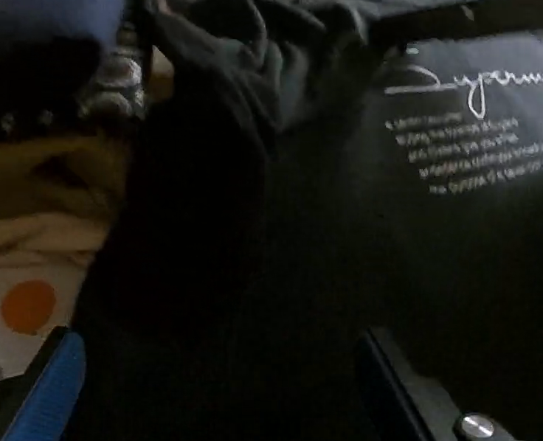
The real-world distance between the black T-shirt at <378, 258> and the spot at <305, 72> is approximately 9.8 centimetres.
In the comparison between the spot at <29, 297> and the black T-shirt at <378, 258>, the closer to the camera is the spot at <29, 297>.
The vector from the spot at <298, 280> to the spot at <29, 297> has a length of 8.9 centimetres.
